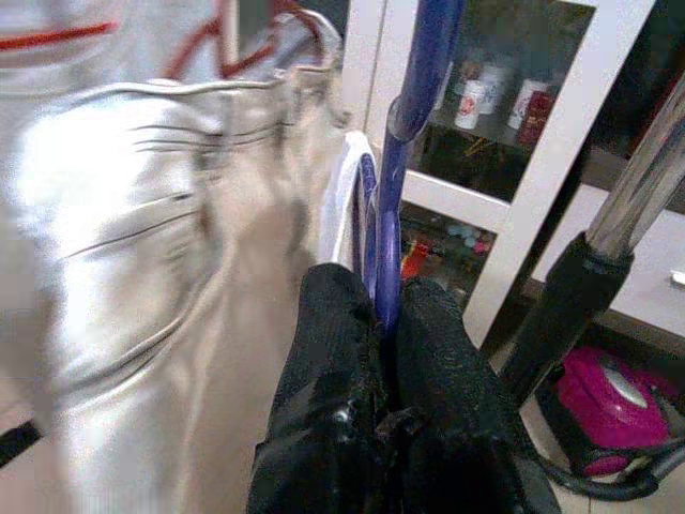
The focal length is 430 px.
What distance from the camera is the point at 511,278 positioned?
2.748ft

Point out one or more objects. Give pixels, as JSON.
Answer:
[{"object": "blue plastic hanger", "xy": [411, 117]}]

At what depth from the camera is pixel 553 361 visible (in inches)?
9.03

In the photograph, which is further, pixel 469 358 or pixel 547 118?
pixel 547 118

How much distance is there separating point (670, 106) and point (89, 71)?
0.384 meters

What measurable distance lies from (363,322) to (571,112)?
704mm

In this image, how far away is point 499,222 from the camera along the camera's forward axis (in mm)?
787

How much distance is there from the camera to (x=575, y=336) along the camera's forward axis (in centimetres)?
21.5

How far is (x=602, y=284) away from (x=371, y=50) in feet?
2.132

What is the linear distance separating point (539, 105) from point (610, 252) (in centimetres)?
60.0

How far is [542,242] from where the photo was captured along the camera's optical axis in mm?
798

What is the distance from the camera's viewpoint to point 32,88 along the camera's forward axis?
0.315 meters

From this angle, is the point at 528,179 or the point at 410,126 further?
the point at 528,179

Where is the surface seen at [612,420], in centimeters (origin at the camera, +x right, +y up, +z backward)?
(50.9, -31.6, -81.1)

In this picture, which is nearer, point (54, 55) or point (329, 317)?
point (329, 317)

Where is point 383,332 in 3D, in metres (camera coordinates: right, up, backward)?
(0.007, -0.014, -0.078)

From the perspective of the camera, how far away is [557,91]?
67.5 cm

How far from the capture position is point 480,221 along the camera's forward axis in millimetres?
804
